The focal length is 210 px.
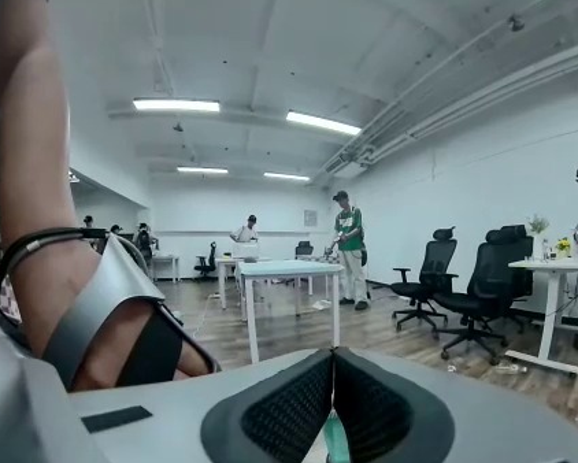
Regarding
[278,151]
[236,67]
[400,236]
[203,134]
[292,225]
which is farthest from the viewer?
[292,225]

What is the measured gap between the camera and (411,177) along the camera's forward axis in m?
3.460

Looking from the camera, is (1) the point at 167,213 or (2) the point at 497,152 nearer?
(2) the point at 497,152

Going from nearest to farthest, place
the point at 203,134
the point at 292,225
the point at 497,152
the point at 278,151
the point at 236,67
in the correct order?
the point at 497,152
the point at 236,67
the point at 203,134
the point at 278,151
the point at 292,225

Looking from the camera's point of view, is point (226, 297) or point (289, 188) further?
point (289, 188)

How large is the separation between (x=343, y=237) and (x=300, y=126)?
2.547 meters

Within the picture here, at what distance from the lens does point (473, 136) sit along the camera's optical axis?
217.4 centimetres

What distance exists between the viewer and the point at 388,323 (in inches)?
79.94

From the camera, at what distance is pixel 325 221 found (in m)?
6.721

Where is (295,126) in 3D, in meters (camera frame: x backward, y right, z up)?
(-3.975, 0.067, 2.106)

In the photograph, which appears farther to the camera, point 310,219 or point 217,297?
point 310,219

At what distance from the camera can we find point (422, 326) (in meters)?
1.794

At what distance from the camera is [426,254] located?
2224 mm

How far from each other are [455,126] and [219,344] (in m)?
4.404

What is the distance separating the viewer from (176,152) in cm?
500.8

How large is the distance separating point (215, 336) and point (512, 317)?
3224 mm

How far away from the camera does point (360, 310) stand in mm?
2644

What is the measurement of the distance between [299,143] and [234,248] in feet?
9.745

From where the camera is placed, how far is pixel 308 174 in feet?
19.339

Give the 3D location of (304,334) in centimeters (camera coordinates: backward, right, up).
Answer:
(-201.0, 13.5, -108.2)

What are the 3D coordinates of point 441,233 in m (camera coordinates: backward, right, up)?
(-2.073, 1.845, -0.001)

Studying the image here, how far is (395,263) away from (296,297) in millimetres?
2305

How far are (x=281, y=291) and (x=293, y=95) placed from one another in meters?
3.830
